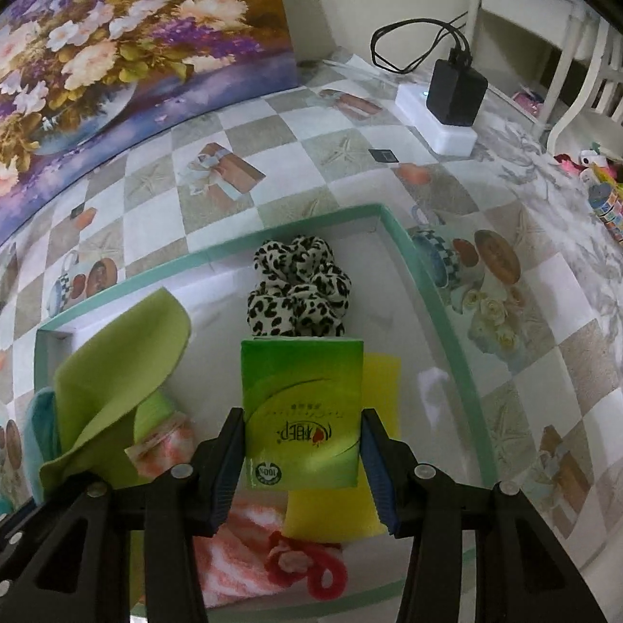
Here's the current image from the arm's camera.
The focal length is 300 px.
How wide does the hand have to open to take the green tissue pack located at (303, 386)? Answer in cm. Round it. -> about 4cm
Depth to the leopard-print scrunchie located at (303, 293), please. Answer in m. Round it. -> about 0.16m
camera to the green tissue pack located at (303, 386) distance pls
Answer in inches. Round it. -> about 4in
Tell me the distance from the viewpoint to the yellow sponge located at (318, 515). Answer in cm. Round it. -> about 13cm
